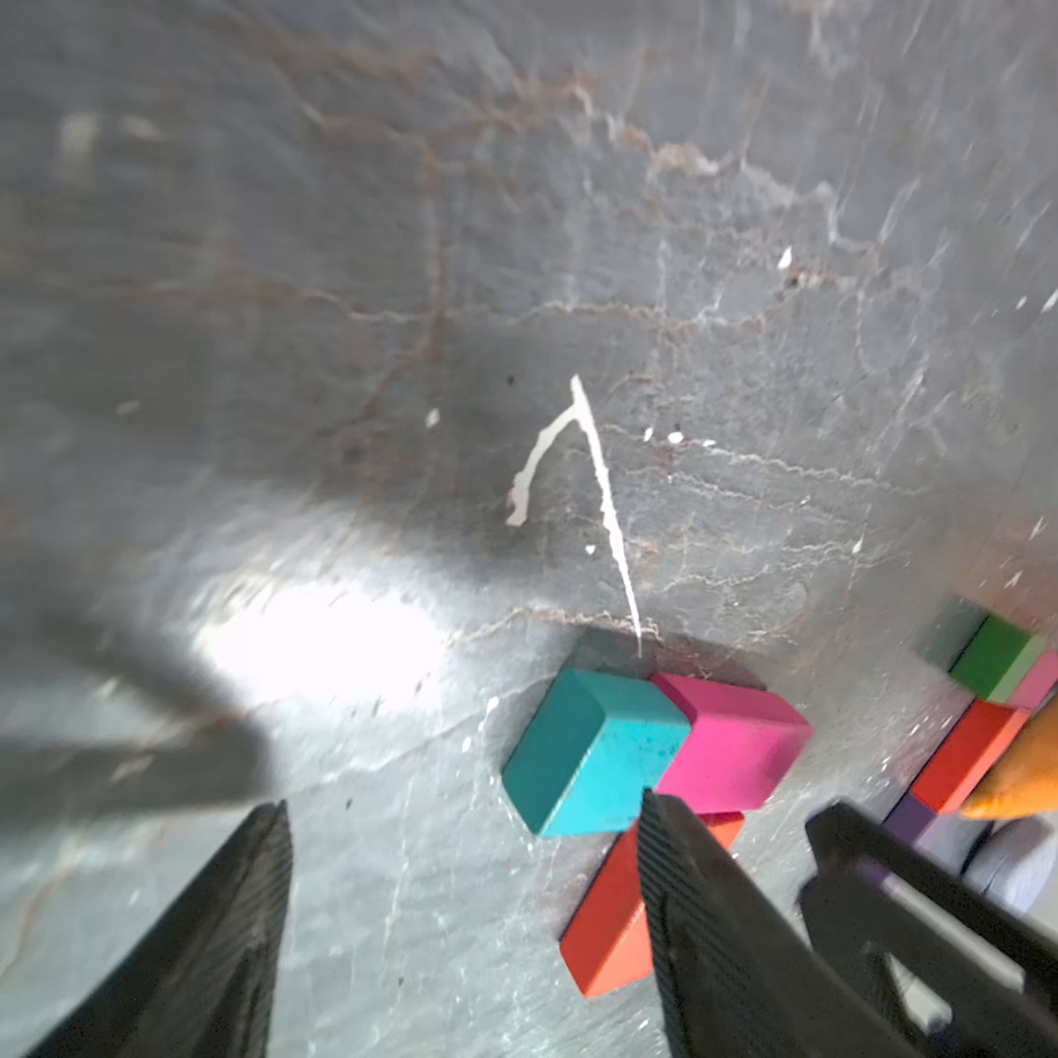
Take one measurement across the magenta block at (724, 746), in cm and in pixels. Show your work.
True size ≈ 3.1 cm
Edge pixels: (712, 812), (735, 687)
Size in pixels = √((735 - 712)² + (812 - 687)²) = 127 px
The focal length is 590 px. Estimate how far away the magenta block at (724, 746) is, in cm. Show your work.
Distance from the camera = focal length × true size / size in pixels = 590 × 3.1 / 127 = 14.4 cm
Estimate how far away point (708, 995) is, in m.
0.08
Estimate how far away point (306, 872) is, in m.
0.11
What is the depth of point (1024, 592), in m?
0.25
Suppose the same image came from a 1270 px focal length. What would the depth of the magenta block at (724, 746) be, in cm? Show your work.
Distance from the camera = focal length × true size / size in pixels = 1270 × 3.1 / 127 = 31.0 cm
